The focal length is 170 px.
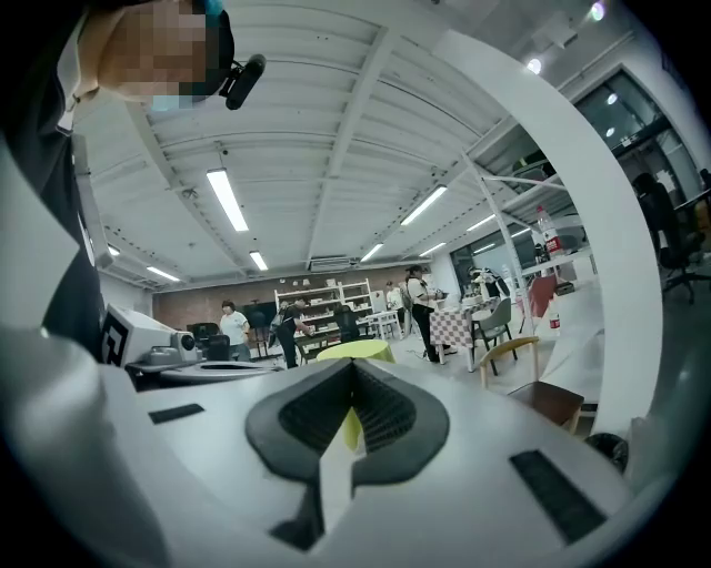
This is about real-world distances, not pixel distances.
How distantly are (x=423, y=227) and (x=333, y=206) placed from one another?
2782mm

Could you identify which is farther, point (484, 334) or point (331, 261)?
point (331, 261)

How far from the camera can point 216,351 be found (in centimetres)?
133.5

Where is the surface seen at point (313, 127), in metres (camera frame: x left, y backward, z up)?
(0.468, -1.365, 1.573)

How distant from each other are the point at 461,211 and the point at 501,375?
387.8cm

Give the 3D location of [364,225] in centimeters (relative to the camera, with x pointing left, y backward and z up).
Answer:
(-15.0, -379.2, 119.6)

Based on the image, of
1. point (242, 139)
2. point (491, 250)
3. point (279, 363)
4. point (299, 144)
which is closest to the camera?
point (242, 139)

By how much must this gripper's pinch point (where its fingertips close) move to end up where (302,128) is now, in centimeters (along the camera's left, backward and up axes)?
(57.4, -123.7, 160.5)

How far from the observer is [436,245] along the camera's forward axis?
4.969 m

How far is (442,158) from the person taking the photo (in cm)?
203.3

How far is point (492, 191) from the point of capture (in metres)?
2.932

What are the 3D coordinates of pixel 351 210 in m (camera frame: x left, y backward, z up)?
(0.133, -3.084, 1.288)

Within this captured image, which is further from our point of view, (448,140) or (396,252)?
(396,252)

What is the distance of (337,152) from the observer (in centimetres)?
157.9

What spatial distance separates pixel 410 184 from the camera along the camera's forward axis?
260.5cm

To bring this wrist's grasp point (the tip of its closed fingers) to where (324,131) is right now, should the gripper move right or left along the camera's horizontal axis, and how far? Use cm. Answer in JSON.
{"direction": "left", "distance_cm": 35.6}

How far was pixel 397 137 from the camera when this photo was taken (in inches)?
65.09

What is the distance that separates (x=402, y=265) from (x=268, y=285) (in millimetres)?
4422

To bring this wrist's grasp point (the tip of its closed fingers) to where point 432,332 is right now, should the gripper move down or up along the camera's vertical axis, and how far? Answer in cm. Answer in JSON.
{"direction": "down", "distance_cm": 72.6}

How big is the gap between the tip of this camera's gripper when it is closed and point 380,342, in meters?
1.424

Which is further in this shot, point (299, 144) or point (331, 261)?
point (331, 261)

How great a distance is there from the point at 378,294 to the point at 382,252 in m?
1.349

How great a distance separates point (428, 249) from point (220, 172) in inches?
208.96

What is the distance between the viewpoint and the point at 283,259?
4.465m

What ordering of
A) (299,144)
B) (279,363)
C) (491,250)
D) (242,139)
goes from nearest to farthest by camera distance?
(242,139), (299,144), (279,363), (491,250)

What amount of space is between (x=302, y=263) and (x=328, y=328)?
2.163 m

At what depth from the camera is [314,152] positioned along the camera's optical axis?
169.1 cm
